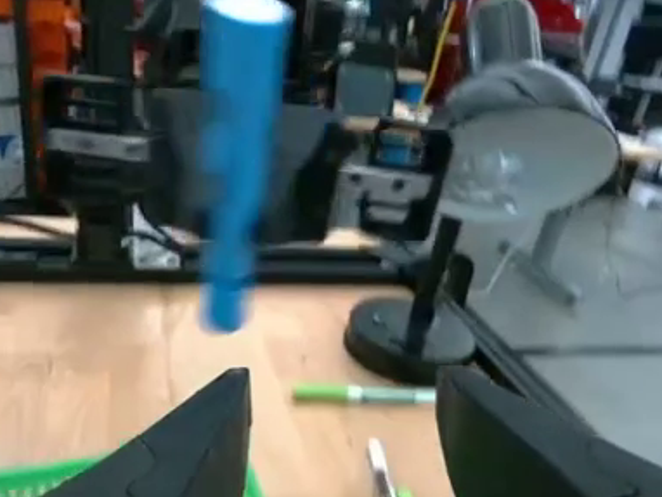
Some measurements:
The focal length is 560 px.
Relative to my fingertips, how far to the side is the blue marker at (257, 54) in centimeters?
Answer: Left 1.9 cm
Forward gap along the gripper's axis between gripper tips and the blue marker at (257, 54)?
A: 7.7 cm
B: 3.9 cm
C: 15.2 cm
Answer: A
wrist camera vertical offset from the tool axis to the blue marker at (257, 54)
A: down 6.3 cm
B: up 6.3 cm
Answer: B
